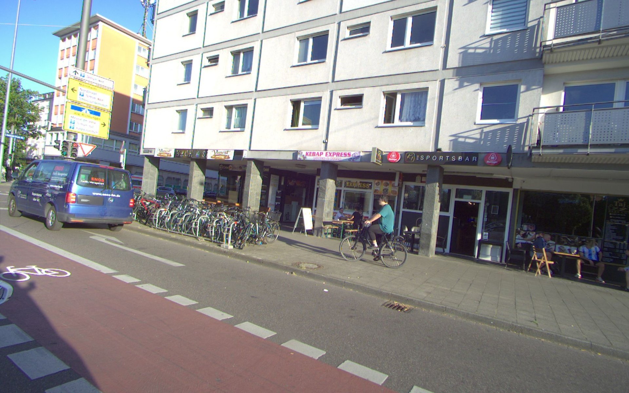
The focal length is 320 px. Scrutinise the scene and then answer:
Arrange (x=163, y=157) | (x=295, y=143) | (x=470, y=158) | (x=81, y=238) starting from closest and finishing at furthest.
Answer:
(x=81, y=238), (x=470, y=158), (x=295, y=143), (x=163, y=157)

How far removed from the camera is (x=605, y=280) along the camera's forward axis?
10540 mm

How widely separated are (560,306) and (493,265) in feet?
14.8

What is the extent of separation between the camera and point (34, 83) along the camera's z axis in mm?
16152

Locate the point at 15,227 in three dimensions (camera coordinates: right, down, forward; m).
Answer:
(-8.07, 0.58, 8.68)

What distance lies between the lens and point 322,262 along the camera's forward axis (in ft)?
27.8

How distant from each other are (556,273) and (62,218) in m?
14.8

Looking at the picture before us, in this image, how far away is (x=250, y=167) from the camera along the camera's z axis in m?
16.0

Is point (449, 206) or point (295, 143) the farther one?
point (295, 143)

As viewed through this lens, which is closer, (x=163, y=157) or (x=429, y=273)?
(x=429, y=273)

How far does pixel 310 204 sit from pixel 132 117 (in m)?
41.8

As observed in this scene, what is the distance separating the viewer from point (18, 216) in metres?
10.5

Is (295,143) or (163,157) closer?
(295,143)

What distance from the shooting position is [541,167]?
9.57 metres

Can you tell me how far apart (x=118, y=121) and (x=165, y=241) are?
46.7 meters

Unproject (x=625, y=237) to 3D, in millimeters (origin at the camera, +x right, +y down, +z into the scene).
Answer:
(9904, 996, 10328)

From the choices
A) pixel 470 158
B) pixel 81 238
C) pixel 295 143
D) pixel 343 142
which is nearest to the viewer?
pixel 81 238

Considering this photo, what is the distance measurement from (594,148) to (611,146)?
343 millimetres

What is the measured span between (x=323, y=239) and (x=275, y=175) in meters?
6.92

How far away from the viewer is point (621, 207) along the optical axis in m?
10.4

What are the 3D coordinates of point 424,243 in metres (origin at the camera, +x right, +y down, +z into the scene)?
(3.81, 1.27, 11.31)

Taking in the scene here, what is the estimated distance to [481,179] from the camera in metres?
12.7

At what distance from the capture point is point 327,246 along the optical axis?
11.3 m
